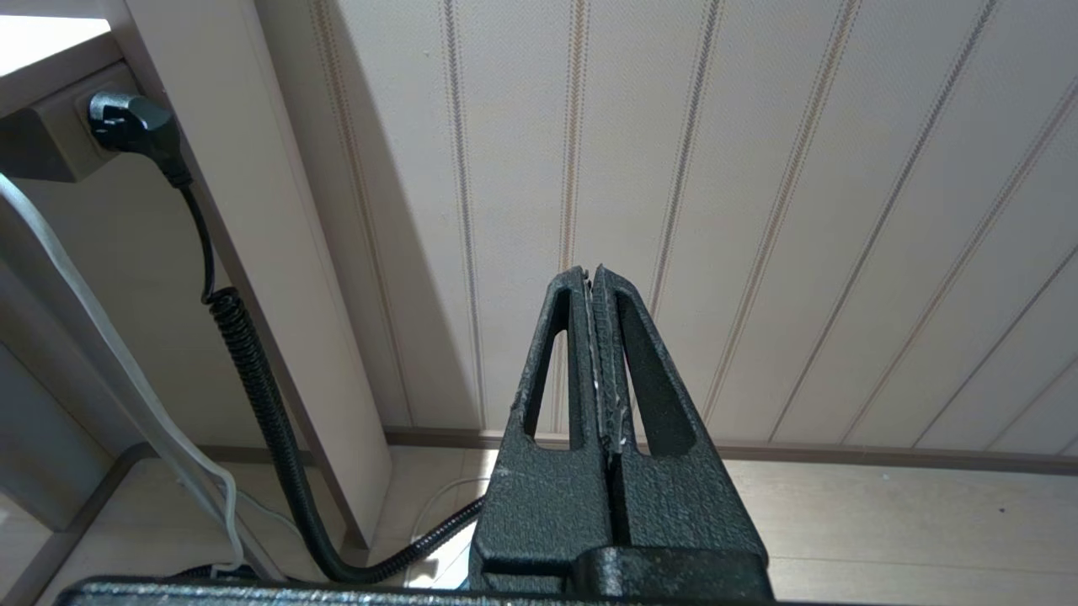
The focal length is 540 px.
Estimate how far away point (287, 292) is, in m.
0.53
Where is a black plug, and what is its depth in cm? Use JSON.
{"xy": [132, 124], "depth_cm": 33.2}
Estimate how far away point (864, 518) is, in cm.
88.4
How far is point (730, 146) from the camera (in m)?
0.53
